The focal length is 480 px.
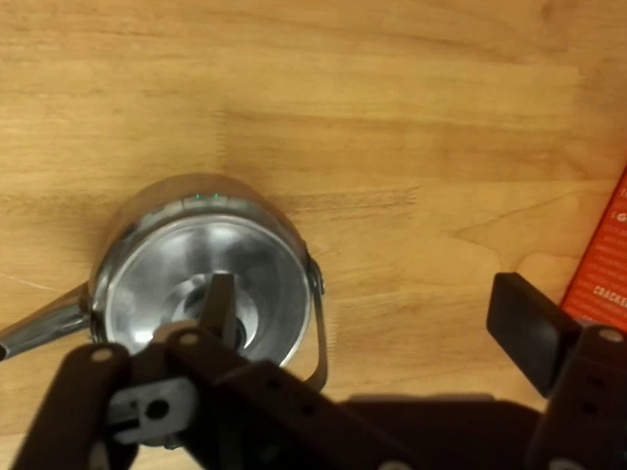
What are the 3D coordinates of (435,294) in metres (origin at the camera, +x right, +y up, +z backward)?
(0.088, -0.043, -0.353)

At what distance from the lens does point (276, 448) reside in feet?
0.27

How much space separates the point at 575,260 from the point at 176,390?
363mm

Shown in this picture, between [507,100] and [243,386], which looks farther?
[507,100]

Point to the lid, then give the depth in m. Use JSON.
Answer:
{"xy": [279, 281], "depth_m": 0.200}

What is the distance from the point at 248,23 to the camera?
259 millimetres

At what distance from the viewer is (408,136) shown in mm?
309

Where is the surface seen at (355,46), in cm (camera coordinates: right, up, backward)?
(2.4, 10.9, -28.1)

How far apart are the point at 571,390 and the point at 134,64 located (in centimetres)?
24.0

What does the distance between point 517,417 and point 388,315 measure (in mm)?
253

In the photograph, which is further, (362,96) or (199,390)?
(362,96)

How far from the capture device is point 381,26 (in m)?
0.28

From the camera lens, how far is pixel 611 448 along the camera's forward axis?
76 mm

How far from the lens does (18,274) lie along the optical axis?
258 mm

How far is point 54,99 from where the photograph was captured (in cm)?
23.9

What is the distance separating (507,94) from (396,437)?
0.29 m

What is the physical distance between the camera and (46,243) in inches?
10.15

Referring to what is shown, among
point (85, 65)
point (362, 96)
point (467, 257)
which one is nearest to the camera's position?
point (85, 65)
